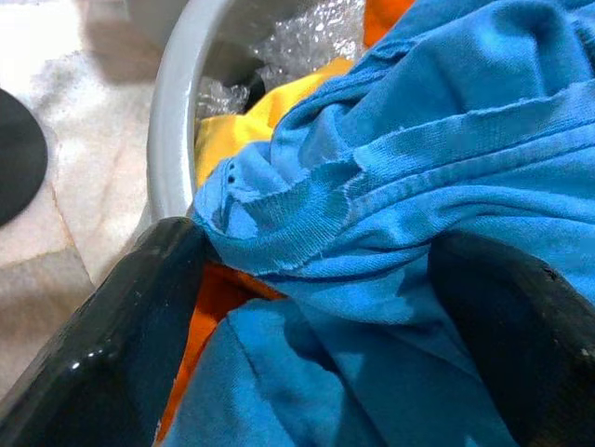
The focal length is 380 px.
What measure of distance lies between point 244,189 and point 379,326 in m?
0.055

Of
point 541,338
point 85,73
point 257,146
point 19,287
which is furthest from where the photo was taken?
point 85,73

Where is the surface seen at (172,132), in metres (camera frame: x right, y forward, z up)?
(-0.046, 0.135, 0.033)

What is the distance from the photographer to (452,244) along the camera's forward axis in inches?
3.64

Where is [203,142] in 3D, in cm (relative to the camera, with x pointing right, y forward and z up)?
(-4.5, 17.3, 3.7)

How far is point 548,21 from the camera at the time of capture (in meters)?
0.096

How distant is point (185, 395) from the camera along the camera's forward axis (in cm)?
9.8

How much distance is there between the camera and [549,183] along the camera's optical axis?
96 mm

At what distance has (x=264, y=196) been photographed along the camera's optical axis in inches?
4.00

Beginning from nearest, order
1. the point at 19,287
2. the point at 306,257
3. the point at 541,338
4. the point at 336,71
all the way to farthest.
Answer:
the point at 541,338, the point at 306,257, the point at 336,71, the point at 19,287

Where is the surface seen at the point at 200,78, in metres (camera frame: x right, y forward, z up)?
(-0.040, 0.149, 0.058)

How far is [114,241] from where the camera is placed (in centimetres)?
64.6

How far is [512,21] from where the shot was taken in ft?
0.323

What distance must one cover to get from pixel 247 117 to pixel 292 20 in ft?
0.305

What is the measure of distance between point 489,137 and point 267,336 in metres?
0.078

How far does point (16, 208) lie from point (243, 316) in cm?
65.5

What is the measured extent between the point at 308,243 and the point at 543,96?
0.237 ft

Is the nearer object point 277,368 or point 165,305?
point 165,305

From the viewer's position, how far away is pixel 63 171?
25.41 inches

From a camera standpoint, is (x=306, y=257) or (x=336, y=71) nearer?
(x=306, y=257)

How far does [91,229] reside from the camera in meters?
0.637

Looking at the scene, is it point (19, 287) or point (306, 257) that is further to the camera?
point (19, 287)
